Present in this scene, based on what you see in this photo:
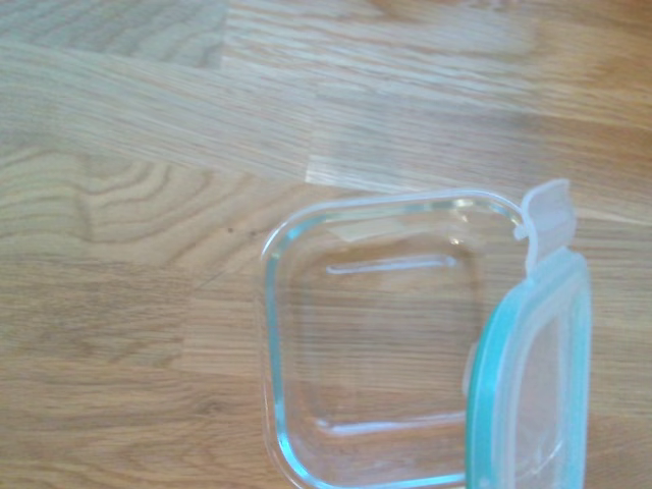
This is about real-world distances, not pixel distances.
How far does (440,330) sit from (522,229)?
69 millimetres

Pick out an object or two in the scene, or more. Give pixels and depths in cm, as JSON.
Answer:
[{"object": "lid", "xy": [533, 387], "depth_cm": 31.8}, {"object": "empty container", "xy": [376, 335], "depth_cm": 31.4}]

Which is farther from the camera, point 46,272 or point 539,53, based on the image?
point 539,53

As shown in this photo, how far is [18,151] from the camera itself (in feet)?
1.001

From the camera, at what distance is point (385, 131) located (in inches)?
12.59

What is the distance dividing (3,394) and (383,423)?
7.39 inches

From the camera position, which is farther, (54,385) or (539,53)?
(539,53)

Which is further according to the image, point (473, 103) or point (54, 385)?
point (473, 103)

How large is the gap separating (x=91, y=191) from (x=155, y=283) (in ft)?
0.184

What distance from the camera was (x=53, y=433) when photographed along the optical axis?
30.1 cm

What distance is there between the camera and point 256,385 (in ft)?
1.014

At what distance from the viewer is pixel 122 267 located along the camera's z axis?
0.307m

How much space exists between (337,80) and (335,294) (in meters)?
0.111

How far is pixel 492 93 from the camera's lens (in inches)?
12.80

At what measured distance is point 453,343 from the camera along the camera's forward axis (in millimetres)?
317

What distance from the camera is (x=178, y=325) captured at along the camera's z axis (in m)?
0.308

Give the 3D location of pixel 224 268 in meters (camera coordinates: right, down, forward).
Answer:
(-0.056, 0.010, 0.310)

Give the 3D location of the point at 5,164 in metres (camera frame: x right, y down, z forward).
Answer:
(-0.162, -0.041, 0.304)
